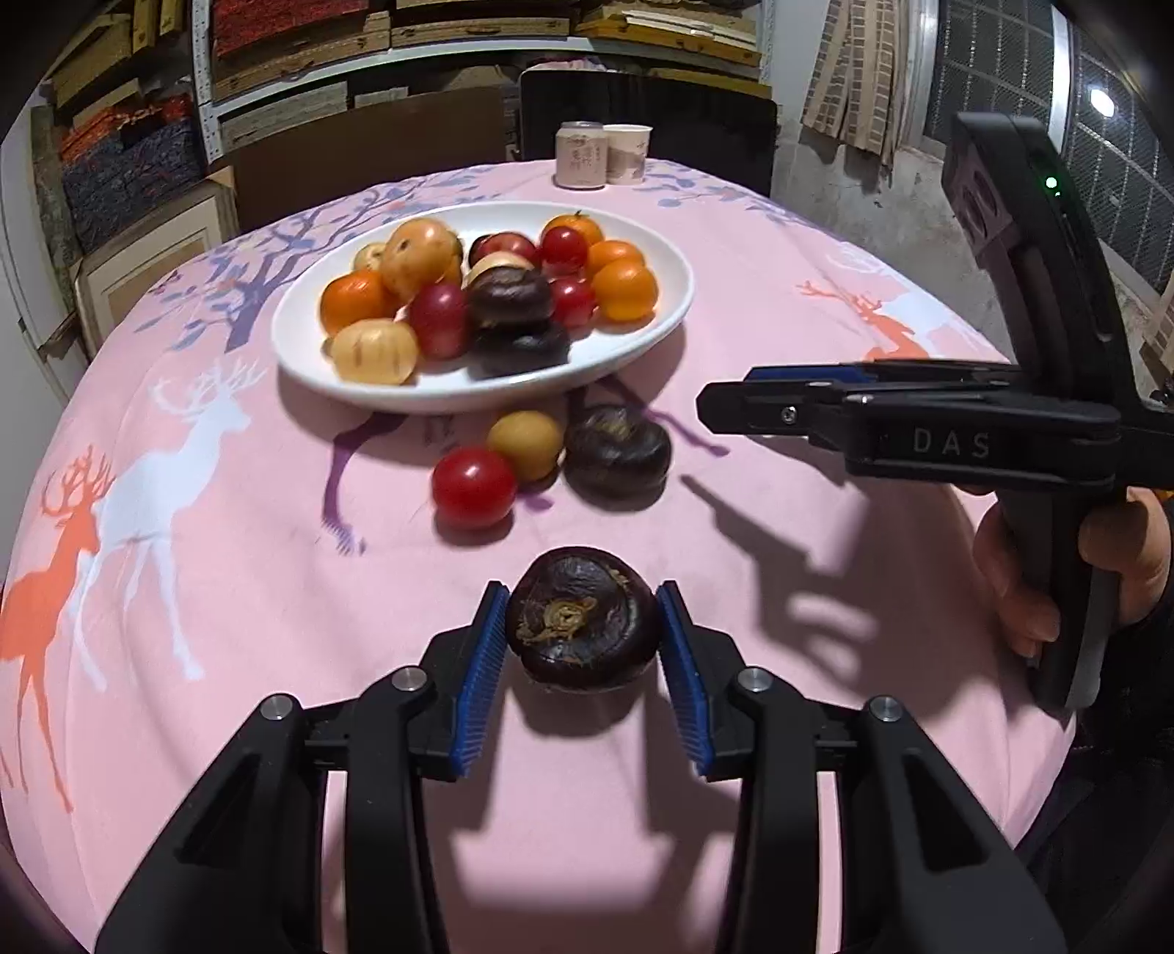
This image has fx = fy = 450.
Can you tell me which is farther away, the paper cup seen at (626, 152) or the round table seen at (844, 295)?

Looks like the paper cup.

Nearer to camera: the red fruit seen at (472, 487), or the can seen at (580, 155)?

The red fruit, by the look of it.

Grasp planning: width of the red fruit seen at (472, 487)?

I'd say 3.1 cm.

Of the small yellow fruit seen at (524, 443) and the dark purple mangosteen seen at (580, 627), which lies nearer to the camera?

The dark purple mangosteen, I think.

